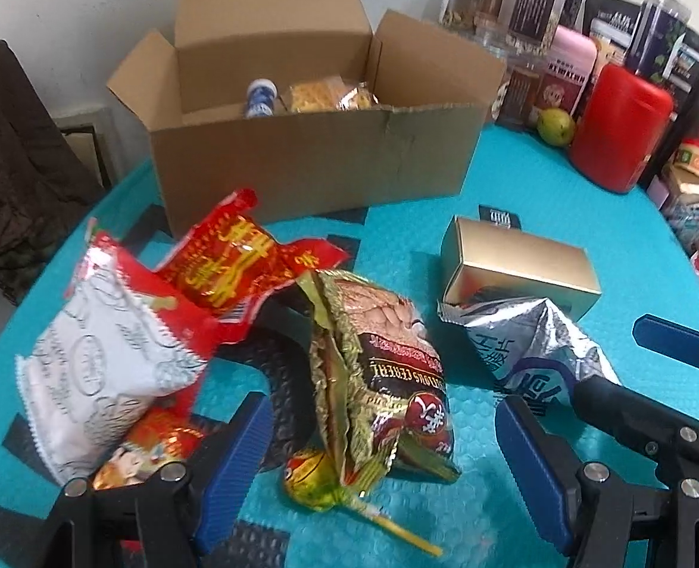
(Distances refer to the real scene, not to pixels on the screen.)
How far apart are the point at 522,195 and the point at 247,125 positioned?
0.841 ft

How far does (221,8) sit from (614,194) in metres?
0.522

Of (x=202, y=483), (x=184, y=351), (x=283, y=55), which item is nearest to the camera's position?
(x=202, y=483)

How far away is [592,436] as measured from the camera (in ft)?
0.533

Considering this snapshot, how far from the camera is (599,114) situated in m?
0.320

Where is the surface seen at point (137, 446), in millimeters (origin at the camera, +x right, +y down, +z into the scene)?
(-88, 65, 121)

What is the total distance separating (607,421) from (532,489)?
4.8 cm

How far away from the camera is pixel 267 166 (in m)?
0.210

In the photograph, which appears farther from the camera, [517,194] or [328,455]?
[517,194]

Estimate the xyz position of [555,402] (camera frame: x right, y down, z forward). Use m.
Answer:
(0.109, 0.063, 0.166)

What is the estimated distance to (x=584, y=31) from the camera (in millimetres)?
360

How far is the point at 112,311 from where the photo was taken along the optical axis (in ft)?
0.458

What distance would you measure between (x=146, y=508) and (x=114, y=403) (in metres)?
0.082

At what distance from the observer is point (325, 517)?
13.5cm

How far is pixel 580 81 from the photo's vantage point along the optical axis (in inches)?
14.54

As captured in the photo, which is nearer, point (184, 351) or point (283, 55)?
point (184, 351)

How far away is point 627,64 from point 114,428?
0.529 m

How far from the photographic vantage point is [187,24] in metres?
0.303

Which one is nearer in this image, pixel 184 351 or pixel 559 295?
pixel 184 351

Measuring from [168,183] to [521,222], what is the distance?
0.269 m

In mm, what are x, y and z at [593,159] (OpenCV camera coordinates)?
(290, -156, 352)

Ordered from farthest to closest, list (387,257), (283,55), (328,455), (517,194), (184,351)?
1. (283,55)
2. (517,194)
3. (387,257)
4. (184,351)
5. (328,455)

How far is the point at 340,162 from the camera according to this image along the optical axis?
226 mm
